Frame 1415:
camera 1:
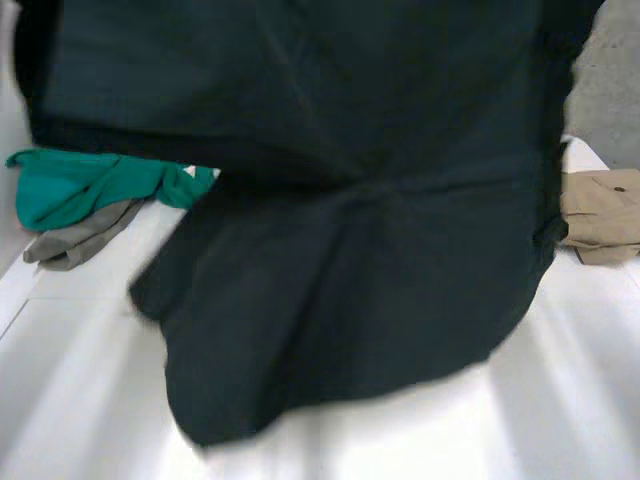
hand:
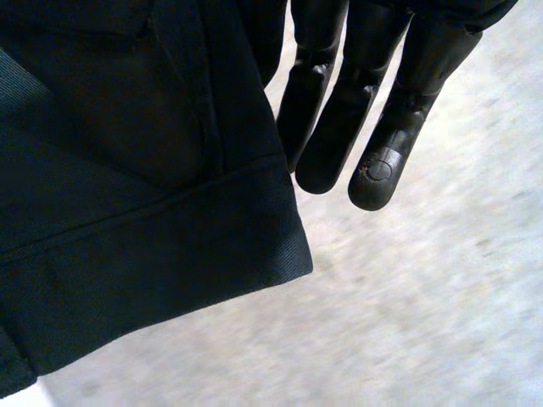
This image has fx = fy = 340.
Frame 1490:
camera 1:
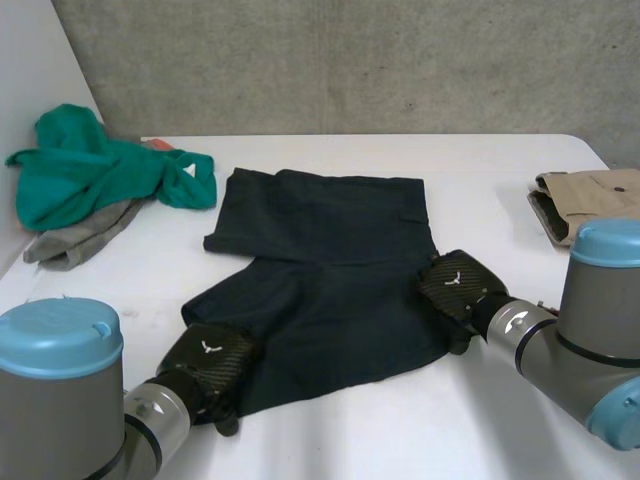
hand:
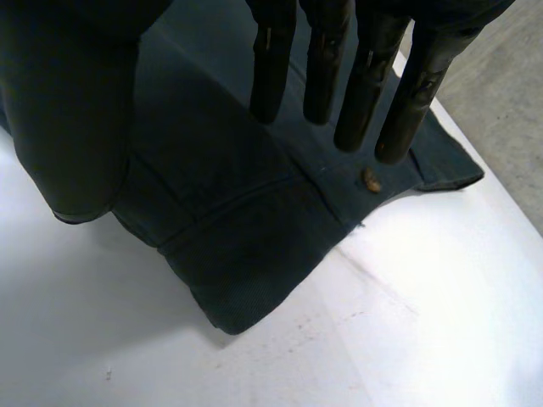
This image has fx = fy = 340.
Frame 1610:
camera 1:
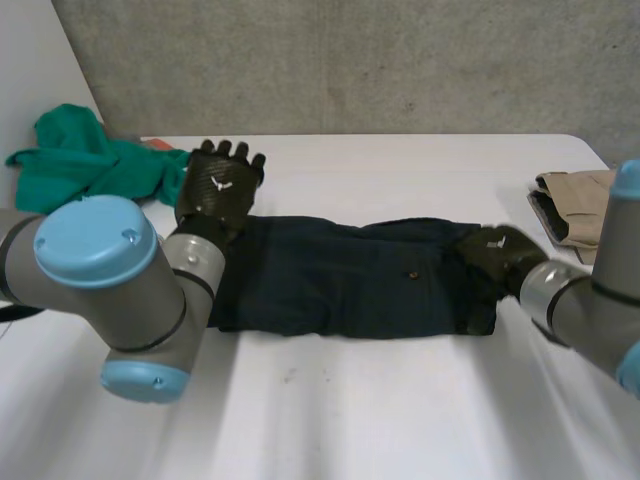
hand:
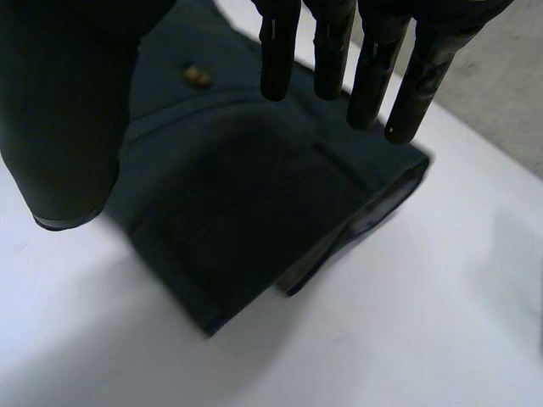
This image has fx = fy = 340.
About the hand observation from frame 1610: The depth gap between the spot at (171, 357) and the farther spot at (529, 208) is 29 cm.
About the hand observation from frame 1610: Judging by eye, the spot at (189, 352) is 14 cm from the camera.
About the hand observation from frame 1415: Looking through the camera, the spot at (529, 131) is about 72 cm away.
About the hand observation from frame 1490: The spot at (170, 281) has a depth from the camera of 13 cm.
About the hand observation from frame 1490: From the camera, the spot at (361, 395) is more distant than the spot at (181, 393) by 4 cm.
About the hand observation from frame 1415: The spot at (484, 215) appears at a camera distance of 68 cm.
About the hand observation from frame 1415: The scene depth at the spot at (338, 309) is 64 cm.
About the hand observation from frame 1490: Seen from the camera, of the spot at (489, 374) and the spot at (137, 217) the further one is the spot at (489, 374).
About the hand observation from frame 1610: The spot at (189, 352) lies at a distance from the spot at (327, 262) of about 10 cm.
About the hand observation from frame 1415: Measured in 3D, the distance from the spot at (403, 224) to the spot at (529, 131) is 36 cm.
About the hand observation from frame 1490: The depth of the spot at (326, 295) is 17 cm.
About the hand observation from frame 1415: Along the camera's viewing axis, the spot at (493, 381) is 61 cm out.
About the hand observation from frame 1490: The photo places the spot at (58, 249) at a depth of 11 cm.
